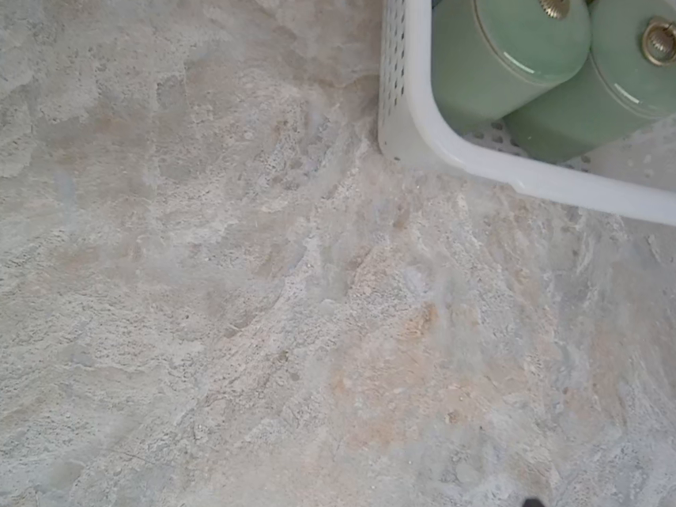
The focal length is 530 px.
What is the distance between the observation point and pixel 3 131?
264mm

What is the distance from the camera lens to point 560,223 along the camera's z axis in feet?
1.327

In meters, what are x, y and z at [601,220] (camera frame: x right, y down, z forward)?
(0.193, -0.024, 0.422)

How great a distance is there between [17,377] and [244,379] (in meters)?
0.118

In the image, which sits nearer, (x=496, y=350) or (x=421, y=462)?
(x=421, y=462)

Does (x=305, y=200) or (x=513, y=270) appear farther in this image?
(x=513, y=270)

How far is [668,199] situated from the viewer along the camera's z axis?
320 millimetres

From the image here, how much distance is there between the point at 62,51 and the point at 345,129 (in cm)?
17.6

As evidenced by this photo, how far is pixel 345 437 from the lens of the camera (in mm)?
320

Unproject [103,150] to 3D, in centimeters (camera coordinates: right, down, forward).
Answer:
(-13.4, -5.4, 28.4)

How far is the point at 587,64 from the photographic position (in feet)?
1.039

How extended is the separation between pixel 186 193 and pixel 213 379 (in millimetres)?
100

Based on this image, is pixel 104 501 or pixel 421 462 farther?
pixel 421 462

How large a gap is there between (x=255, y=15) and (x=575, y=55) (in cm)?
19.0

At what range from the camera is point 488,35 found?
0.926 ft

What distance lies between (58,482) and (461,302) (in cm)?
25.5

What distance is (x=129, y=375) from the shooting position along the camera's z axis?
0.277 meters

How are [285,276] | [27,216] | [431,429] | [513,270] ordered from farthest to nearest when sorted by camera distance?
[513,270], [431,429], [285,276], [27,216]

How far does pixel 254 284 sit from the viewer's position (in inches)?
12.20

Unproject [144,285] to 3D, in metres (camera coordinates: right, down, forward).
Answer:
(-0.109, 0.016, 0.285)

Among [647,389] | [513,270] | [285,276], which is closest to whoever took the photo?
[285,276]

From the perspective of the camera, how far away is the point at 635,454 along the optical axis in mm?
406

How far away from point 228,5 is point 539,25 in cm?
18.3
